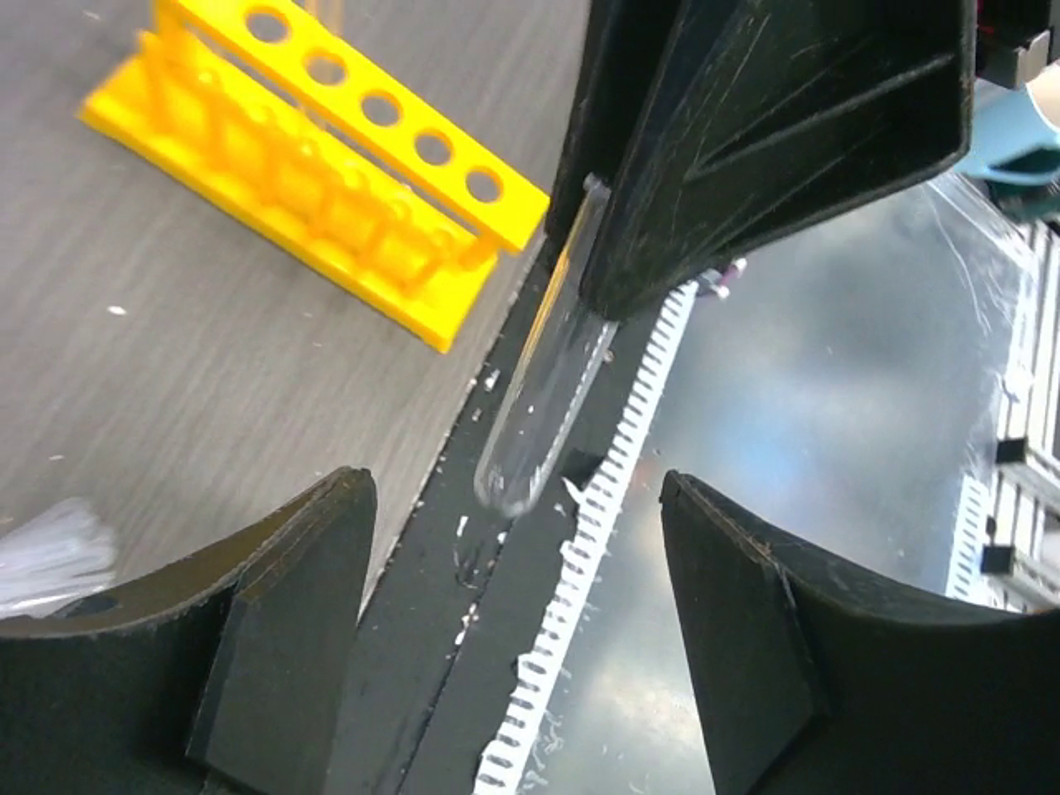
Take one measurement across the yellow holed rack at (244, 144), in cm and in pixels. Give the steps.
Real size ≈ 11.5 cm
Opposite edges: (265, 236), (375, 65)
Apparent size = √((375 - 265)² + (236 - 65)²) = 203 px
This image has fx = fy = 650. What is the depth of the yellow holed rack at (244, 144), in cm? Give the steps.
Distance = focal length × real size / apparent size = 650 × 11.5 / 203 = 36.8 cm
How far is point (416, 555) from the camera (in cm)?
38.3
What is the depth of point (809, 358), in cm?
55.2
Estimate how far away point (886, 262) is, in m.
0.623
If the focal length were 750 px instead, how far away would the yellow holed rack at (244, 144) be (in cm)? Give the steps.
Distance = focal length × real size / apparent size = 750 × 11.5 / 203 = 42.5 cm
